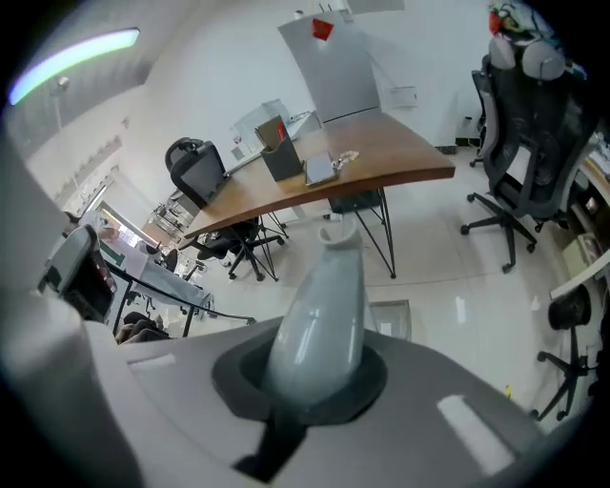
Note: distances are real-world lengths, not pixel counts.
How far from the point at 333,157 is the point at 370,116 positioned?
0.449 m

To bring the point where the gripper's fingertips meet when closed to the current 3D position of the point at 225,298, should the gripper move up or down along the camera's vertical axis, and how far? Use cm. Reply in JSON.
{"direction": "down", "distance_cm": 47.3}

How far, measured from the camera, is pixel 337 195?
0.998 feet

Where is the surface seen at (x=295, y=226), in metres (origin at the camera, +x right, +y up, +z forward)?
(-0.104, 0.186, 1.428)

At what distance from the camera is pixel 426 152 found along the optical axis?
235 millimetres

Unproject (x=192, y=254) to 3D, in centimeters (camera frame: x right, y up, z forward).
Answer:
(-191.6, -16.7, 204.6)

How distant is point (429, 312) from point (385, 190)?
109.5 centimetres

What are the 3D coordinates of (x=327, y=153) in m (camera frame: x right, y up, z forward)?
(0.061, 0.263, 0.373)

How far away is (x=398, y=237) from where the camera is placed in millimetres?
927

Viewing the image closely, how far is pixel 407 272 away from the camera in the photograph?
78.0 centimetres

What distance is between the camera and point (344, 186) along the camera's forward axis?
0.284 m

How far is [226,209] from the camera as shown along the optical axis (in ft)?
1.597

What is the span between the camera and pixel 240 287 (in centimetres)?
125.8

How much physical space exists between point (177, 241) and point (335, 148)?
419.1 centimetres

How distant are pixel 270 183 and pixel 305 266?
0.776 metres

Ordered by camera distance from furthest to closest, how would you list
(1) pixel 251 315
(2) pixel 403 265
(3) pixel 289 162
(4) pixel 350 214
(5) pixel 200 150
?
(4) pixel 350 214 → (1) pixel 251 315 → (2) pixel 403 265 → (5) pixel 200 150 → (3) pixel 289 162

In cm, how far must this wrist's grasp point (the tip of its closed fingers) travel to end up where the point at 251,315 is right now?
115.3

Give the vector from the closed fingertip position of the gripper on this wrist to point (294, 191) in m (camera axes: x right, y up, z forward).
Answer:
(-0.021, 0.186, 0.235)

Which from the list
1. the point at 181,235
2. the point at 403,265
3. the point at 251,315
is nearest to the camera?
the point at 403,265

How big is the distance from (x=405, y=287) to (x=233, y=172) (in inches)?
52.18

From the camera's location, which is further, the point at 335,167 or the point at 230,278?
the point at 230,278

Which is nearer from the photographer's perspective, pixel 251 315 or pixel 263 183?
pixel 263 183

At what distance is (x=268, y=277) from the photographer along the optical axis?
119.2 centimetres

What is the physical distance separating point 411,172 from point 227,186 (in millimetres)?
804

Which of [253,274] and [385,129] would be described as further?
[253,274]

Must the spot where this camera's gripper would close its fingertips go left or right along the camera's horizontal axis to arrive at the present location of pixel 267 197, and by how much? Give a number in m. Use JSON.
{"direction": "left", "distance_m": 0.102}

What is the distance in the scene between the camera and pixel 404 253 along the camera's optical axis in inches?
33.51
